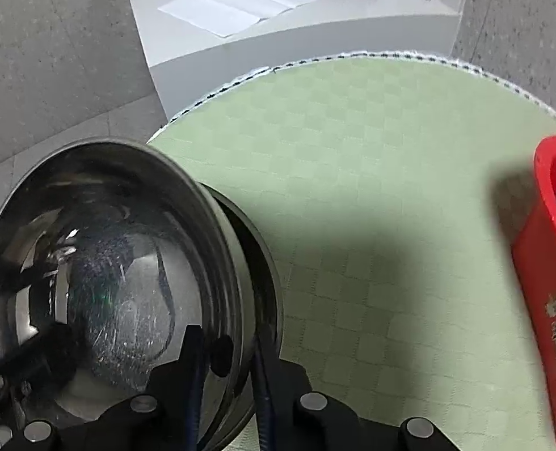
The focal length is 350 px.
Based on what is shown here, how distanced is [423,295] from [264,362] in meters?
0.115

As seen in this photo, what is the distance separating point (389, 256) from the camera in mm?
184

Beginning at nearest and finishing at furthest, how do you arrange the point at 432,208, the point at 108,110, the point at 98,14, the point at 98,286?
the point at 98,286 < the point at 432,208 < the point at 98,14 < the point at 108,110

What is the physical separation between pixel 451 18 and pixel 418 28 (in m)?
0.081

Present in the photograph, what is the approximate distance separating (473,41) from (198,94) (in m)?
0.479

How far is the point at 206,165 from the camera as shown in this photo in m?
0.214

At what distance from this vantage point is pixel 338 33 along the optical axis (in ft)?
1.437

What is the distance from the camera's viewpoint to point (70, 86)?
1235 millimetres

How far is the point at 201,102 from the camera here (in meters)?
0.242

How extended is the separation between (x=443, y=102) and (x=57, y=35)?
1.390 m

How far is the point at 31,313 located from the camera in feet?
0.433

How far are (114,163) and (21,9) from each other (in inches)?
52.61

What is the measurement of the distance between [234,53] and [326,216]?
31.0 cm

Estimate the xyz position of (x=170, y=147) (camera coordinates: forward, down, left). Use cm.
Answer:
(22.1, -5.3, 7.0)

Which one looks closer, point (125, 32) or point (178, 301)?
point (178, 301)

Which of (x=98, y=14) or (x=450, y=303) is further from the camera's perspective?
(x=98, y=14)

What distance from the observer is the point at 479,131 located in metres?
0.226

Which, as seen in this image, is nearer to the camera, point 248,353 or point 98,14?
point 248,353

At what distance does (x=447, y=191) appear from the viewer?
0.666 ft

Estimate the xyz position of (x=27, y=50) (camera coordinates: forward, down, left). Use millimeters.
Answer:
(983, -720, 941)

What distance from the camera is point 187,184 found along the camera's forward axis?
11.7 centimetres

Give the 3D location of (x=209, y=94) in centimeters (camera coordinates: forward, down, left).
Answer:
(24.5, -9.8, 4.9)

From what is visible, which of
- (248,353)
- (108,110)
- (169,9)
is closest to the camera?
(248,353)
